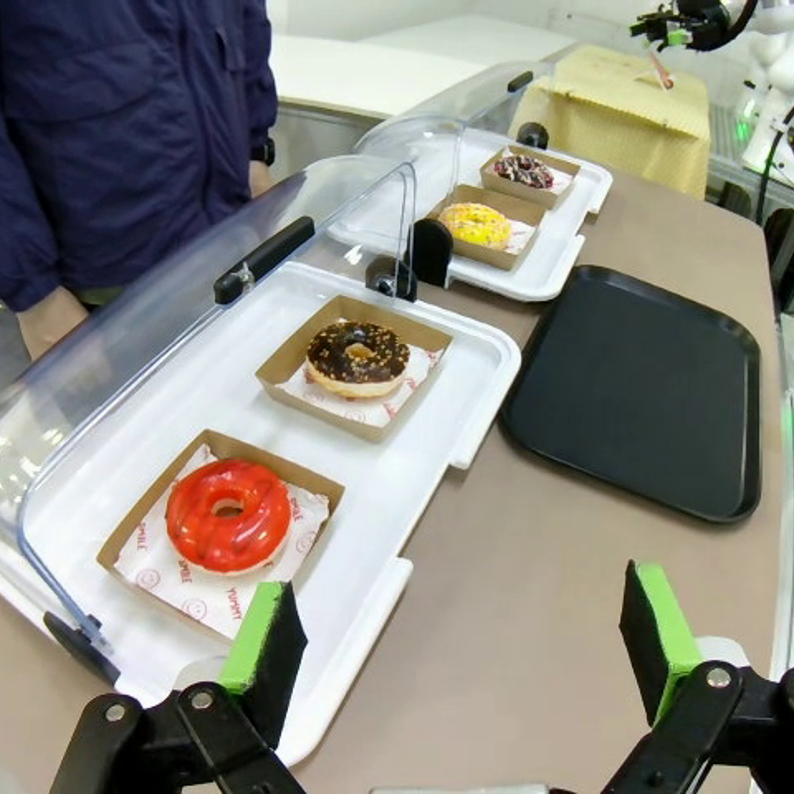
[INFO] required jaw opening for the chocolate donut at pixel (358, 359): 0.093 m.
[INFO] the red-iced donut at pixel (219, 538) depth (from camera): 0.391 m.
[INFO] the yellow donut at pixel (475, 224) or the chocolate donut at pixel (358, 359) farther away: The yellow donut.
